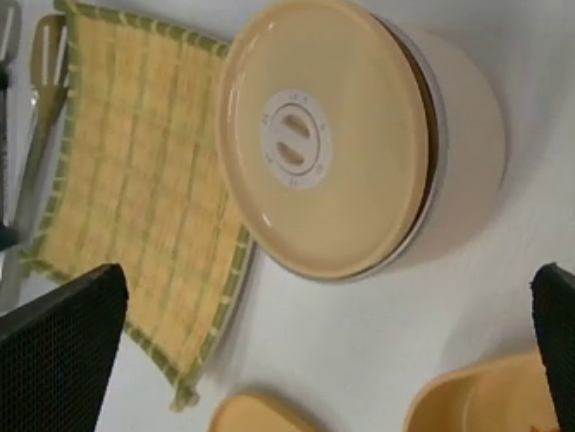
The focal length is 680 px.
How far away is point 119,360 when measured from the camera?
501 mm

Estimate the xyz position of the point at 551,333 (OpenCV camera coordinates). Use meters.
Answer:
(0.054, 0.024, 0.134)

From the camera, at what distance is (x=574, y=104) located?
10.63 inches

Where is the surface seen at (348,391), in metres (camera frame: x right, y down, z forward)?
(0.033, 0.092, 0.359)

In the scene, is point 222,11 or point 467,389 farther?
point 222,11

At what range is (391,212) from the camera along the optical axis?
0.249 metres

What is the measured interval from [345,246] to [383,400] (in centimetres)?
11.4

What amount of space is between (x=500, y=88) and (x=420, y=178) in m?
0.082

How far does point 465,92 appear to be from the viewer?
26.4cm

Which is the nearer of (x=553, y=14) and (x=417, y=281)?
(x=553, y=14)

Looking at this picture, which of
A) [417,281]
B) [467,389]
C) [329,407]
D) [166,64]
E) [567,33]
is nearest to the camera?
[567,33]

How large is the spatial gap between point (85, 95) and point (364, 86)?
310 mm

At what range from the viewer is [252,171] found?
30.5cm

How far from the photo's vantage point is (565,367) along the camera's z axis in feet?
0.413

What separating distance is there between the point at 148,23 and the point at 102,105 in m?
0.078

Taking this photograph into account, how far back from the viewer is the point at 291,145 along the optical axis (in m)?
0.284

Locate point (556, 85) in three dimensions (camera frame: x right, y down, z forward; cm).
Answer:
(11.4, -5.5, 27.4)

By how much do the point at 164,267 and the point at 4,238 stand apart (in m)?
0.250

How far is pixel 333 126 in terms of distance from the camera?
26.4cm

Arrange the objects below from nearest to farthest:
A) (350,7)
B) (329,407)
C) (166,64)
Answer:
(350,7), (329,407), (166,64)

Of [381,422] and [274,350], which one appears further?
[274,350]

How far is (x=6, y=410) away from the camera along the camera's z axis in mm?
100

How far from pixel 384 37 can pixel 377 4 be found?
0.105m
